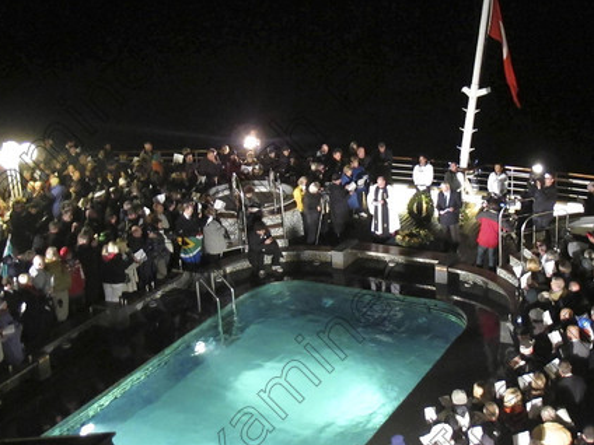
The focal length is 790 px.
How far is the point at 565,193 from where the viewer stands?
1774cm

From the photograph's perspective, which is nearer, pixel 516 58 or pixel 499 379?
pixel 499 379

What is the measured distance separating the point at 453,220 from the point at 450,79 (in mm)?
39960

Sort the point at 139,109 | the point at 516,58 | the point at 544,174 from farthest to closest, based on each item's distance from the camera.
the point at 516,58 > the point at 139,109 > the point at 544,174

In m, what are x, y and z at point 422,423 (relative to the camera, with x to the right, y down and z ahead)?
(1.56, 2.50, 9.79)

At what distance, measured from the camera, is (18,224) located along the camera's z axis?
1442 centimetres

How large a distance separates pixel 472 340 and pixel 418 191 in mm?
4485

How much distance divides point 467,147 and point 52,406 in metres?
9.31

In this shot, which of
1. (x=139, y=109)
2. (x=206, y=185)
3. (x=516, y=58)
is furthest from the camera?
(x=516, y=58)

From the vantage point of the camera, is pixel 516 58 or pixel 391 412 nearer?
pixel 391 412

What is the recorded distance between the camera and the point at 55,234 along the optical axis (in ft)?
43.6

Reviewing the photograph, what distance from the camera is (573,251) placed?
1116 cm

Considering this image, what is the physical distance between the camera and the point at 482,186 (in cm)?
1801

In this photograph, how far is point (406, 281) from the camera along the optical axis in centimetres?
1417

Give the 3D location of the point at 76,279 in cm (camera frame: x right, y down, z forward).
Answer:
(-331, 85, 1240)

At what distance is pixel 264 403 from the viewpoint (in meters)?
11.5

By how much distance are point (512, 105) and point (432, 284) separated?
129 ft

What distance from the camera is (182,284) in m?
14.1

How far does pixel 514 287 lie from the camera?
12.5 m

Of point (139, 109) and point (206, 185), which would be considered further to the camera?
point (139, 109)

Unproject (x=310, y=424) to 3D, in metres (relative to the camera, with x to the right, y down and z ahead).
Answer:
(0.19, 2.80, 11.02)

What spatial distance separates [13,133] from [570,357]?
1084 inches

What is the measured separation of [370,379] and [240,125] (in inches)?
1234
